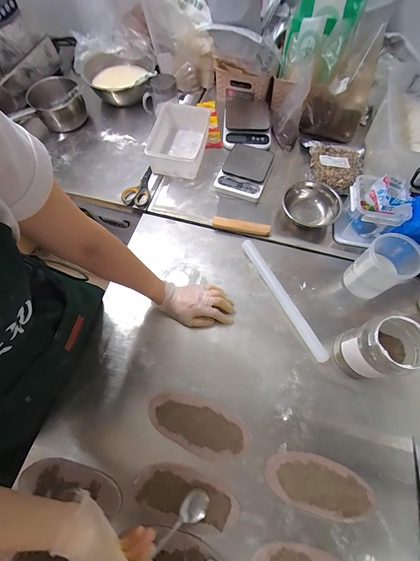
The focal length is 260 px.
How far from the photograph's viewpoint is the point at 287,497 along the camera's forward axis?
447 mm

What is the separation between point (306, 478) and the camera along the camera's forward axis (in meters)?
0.457

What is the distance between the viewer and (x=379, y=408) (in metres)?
0.504

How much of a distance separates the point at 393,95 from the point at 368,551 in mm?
1024

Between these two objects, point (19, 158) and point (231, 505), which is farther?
point (231, 505)

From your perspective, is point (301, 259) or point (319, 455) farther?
point (301, 259)

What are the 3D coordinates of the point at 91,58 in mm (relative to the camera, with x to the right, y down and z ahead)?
(-389, -727, 841)

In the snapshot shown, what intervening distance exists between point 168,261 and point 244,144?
45.4cm

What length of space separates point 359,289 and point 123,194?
658 millimetres

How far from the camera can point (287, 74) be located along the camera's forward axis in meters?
0.759

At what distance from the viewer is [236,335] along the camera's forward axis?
1.896 feet

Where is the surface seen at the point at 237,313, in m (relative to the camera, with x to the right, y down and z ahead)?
(0.063, 0.077, 0.593)

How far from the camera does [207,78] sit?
0.919 m

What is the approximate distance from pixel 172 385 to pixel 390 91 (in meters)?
0.941

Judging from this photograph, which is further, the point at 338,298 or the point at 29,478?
the point at 338,298

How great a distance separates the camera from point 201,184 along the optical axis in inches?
29.05

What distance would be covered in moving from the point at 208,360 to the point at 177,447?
0.555 feet

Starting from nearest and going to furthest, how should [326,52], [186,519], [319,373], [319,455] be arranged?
1. [186,519]
2. [319,455]
3. [319,373]
4. [326,52]

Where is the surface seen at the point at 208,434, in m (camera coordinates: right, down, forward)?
(-0.002, 0.294, 0.490)

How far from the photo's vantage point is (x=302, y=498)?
44.6cm

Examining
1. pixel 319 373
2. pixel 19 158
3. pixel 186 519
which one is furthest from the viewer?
pixel 319 373

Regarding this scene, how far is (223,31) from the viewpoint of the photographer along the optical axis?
26.44 inches

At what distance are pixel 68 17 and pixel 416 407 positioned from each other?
5.197 ft
